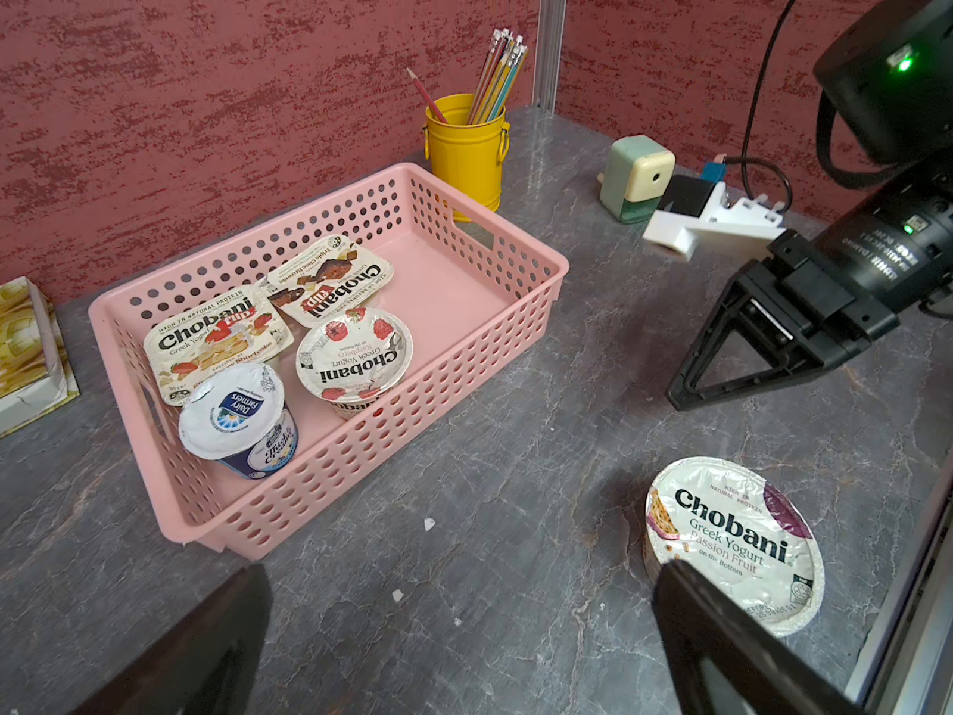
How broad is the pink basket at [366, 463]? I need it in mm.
approx. 347 mm
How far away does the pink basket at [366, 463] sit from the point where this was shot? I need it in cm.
approx. 31.1 cm
